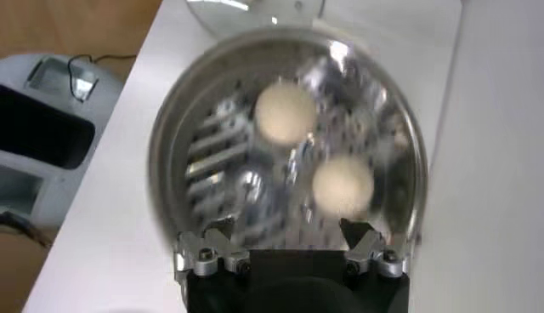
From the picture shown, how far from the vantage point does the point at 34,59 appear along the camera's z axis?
0.965 metres

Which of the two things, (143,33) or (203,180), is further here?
(143,33)

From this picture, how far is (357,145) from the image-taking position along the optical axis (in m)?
0.378

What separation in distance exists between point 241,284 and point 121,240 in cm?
39.1

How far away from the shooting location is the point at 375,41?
22.94 inches

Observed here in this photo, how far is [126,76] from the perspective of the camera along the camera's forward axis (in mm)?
1232

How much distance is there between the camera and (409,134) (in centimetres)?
31.9

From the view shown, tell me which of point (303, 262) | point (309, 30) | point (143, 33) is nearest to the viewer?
point (303, 262)

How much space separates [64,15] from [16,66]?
1.403 ft

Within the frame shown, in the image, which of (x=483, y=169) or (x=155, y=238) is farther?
(x=483, y=169)

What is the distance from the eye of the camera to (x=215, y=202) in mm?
337

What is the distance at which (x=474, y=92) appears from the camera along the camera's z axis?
600mm

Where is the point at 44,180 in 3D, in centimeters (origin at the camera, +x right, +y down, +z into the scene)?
(-74.5, 6.7, 90.3)

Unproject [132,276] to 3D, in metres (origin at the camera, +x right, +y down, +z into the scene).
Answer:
(-0.227, 0.186, 0.445)

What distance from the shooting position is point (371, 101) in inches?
13.89

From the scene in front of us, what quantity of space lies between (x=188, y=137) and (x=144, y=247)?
0.231 meters

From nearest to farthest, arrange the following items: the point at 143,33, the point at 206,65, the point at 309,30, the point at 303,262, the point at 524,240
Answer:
the point at 303,262
the point at 206,65
the point at 309,30
the point at 524,240
the point at 143,33

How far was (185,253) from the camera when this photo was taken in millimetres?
159

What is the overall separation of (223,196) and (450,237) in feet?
1.511

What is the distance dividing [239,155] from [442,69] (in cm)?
51.3

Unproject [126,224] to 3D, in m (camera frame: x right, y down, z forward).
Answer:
(-0.242, 0.106, 0.456)

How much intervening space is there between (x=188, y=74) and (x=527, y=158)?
70.8 centimetres

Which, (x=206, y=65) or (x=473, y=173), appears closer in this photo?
(x=206, y=65)
